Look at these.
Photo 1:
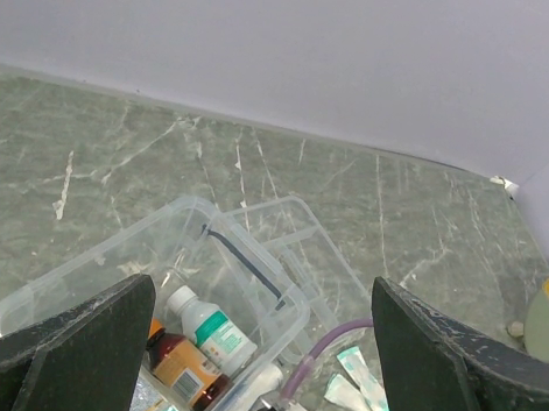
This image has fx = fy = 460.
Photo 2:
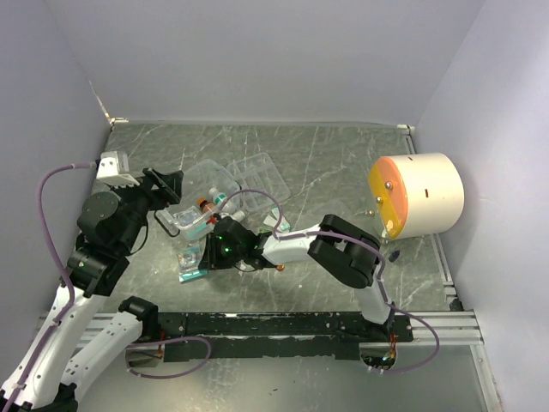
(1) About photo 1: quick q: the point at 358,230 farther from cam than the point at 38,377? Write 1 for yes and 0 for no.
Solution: 1
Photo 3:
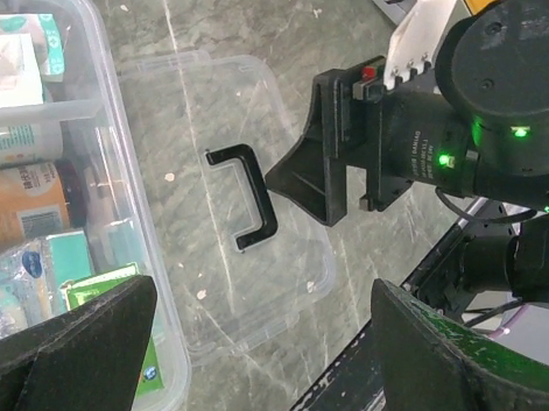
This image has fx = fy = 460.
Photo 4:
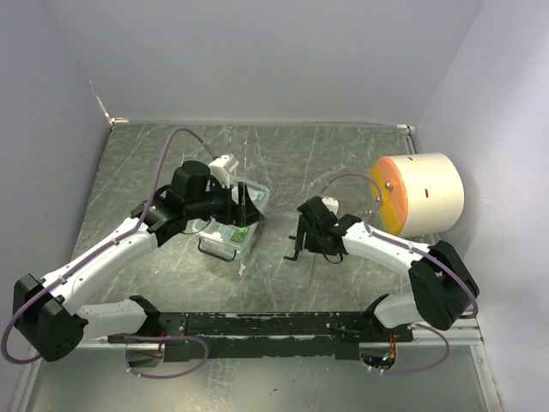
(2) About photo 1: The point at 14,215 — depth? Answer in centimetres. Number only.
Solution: 48.5
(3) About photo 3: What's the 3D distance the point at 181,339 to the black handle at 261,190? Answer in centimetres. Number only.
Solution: 19.1
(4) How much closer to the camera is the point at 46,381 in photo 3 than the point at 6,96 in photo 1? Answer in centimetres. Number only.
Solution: 49.7
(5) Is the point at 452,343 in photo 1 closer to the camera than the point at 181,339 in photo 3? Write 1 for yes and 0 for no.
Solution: 1
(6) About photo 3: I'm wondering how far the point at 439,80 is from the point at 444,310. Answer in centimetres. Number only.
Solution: 35.4
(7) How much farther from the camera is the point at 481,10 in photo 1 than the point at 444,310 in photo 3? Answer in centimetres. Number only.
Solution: 15.7
